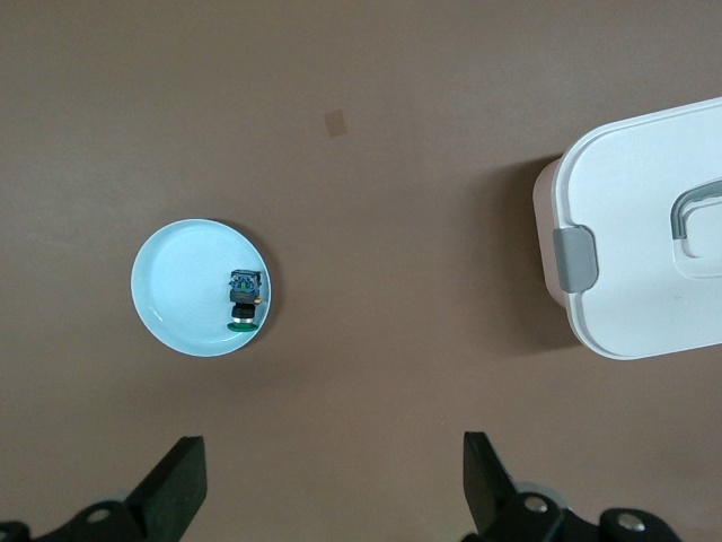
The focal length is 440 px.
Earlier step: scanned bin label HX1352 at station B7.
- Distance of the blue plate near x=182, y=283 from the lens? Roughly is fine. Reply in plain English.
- Approximately 58cm.
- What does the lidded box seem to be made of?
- Hard plastic
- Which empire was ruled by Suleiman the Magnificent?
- Suleiman the Magnificent ruled the Ottoman Empire.
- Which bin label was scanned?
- HX1352
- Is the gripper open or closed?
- The gripper is open.
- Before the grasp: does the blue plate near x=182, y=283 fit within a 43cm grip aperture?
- Yes
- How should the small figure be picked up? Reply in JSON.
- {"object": "small figure", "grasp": "pinch gently by its sides", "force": "light", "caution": "avoid tipping the plate"}
